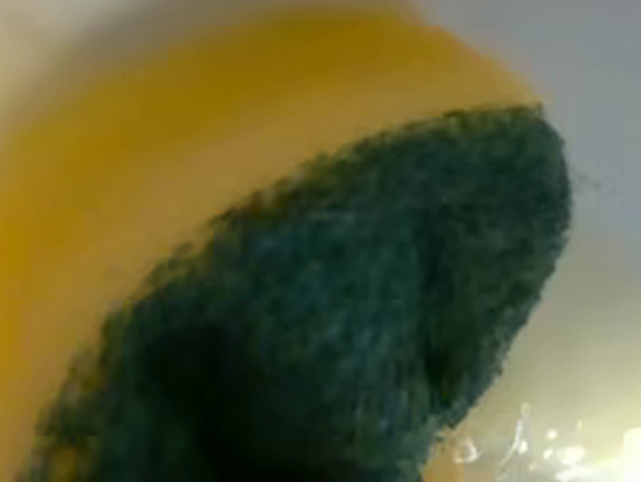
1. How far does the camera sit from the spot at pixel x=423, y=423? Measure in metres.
0.094 m
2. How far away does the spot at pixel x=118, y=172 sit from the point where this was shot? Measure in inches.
3.4 in
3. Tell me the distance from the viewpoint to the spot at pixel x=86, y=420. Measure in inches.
3.5 in
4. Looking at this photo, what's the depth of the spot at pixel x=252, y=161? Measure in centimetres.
8.5 cm
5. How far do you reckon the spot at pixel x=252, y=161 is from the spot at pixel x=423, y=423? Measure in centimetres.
3.1 cm
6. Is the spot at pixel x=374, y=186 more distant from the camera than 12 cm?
No
